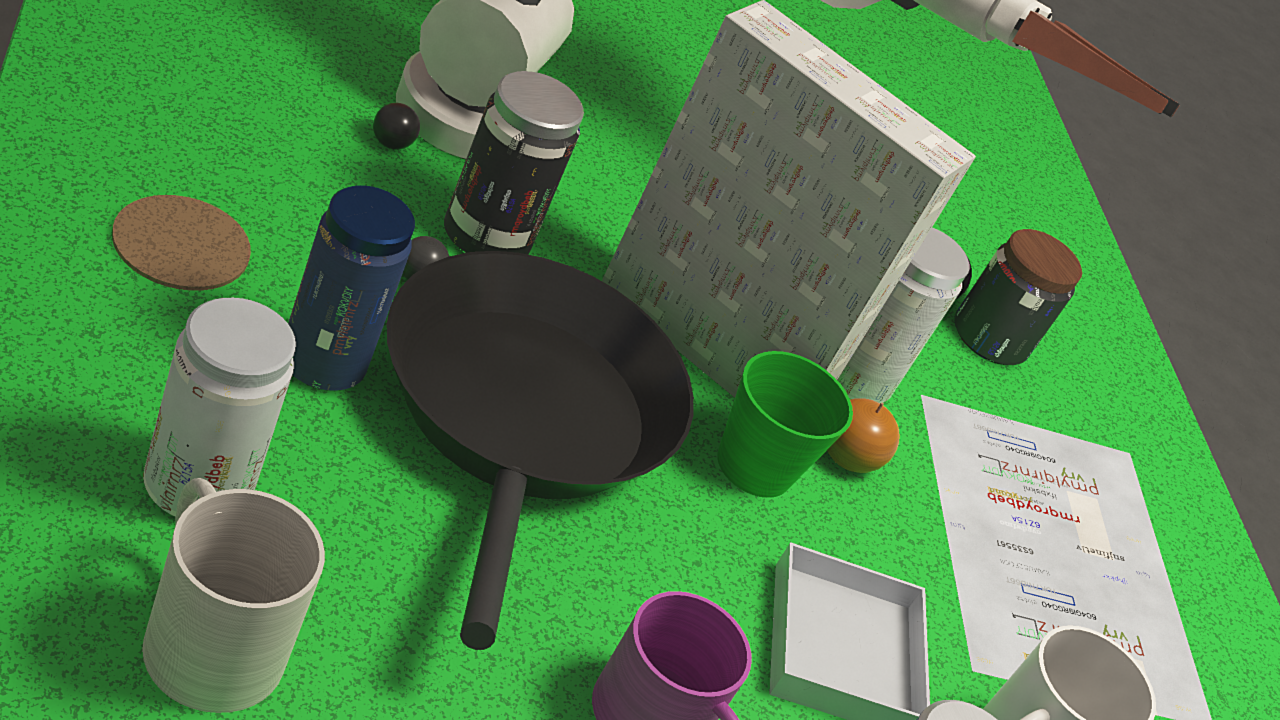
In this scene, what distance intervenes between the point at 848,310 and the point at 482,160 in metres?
0.309

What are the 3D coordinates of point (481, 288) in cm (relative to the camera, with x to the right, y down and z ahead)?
(-12.4, -5.6, 132.2)

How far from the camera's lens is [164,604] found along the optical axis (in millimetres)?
959

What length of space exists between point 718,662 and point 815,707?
10.0cm

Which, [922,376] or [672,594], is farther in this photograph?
[922,376]

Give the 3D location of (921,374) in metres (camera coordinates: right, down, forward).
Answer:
(0.249, 0.013, 1.488)

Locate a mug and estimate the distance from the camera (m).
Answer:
[240, 564], 1.028 m

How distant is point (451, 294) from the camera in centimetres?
130.4

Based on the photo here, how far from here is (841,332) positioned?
4.214 ft

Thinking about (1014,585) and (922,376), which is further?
(922,376)

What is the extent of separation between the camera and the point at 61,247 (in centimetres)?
121.8

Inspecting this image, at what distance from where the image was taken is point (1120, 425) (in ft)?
5.062

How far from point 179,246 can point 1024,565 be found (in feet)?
2.316

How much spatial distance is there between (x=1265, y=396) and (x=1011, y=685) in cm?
204.6

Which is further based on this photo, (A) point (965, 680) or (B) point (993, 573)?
(B) point (993, 573)

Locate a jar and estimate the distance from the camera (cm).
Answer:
[906, 319], 135.6 cm

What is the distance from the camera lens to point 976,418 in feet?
4.824

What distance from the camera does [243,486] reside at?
3.524 ft

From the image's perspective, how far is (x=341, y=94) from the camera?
147.2 cm
